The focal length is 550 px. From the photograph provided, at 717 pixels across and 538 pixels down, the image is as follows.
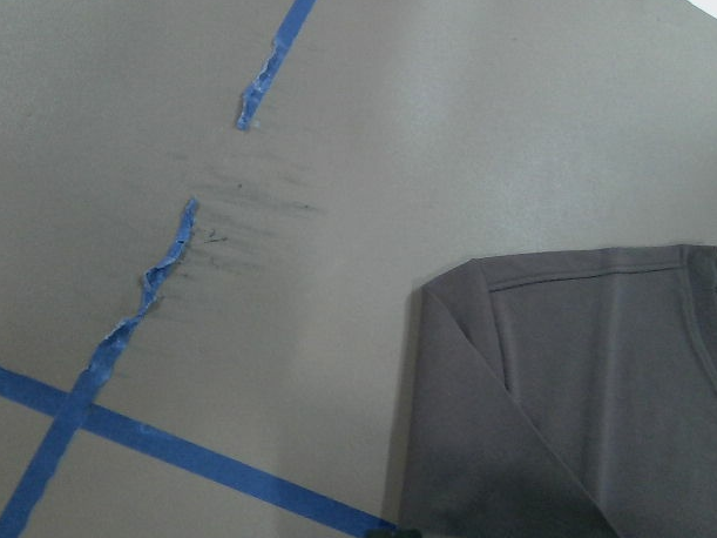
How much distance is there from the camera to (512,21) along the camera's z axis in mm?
338

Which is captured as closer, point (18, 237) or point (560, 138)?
point (18, 237)

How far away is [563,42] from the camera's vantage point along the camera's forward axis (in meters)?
0.345

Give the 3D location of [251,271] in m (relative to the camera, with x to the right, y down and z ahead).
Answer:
(-0.048, 0.001, 0.244)

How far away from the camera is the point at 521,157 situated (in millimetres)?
307

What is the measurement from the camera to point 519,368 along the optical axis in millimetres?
264

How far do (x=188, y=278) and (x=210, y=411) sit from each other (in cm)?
5.7

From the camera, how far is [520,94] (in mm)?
321

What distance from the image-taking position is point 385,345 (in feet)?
0.820

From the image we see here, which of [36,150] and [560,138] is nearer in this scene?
[36,150]

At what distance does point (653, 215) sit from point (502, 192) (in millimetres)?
98

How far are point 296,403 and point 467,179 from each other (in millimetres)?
148

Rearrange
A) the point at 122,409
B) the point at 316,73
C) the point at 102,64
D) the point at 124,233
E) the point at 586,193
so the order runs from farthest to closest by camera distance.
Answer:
the point at 586,193
the point at 316,73
the point at 102,64
the point at 124,233
the point at 122,409

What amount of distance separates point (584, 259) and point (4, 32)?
307 millimetres

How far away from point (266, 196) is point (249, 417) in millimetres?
101

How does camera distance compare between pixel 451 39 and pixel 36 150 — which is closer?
pixel 36 150

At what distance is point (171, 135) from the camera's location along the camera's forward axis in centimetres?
25.4

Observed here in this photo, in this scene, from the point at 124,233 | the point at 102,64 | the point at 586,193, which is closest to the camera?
the point at 124,233

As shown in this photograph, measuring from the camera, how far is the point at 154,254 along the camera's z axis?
235mm

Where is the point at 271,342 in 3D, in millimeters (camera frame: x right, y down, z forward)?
(-38, 32, 237)

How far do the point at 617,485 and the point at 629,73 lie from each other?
253 millimetres

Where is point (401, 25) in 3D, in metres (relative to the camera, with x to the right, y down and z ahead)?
(0.025, -0.140, 0.313)

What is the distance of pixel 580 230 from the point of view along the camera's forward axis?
30.2 centimetres
